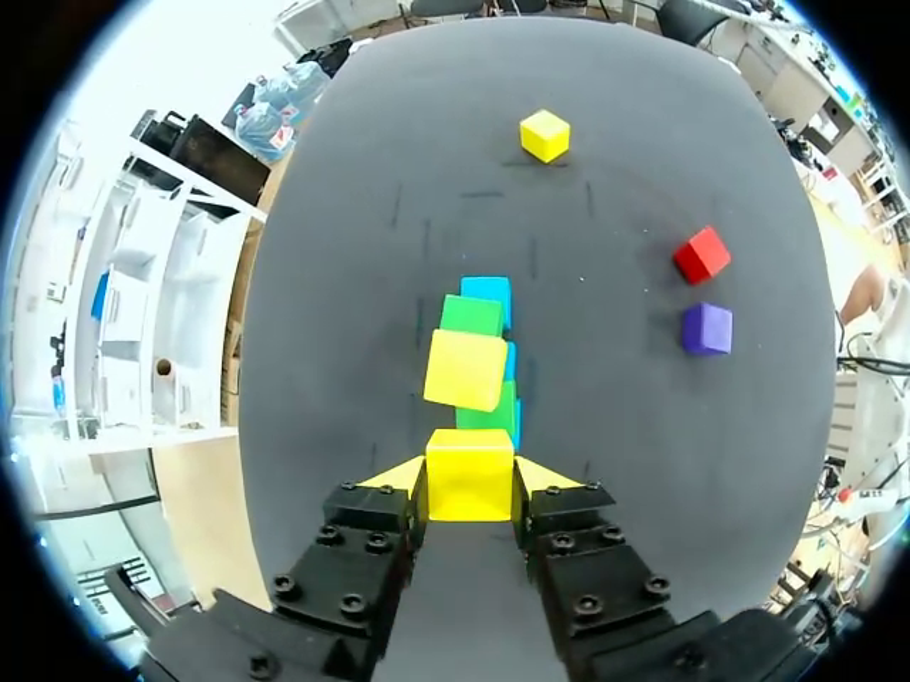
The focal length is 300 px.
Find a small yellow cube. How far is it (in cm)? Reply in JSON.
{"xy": [465, 368], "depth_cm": 12.3}
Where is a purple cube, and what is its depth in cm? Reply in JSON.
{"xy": [705, 323], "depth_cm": 15.4}
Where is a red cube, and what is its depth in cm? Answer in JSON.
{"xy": [703, 256], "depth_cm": 15.6}
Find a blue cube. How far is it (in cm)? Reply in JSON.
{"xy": [475, 287], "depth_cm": 18.6}
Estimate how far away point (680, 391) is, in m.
0.181
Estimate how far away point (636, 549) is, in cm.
17.3
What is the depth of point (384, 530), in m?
0.063
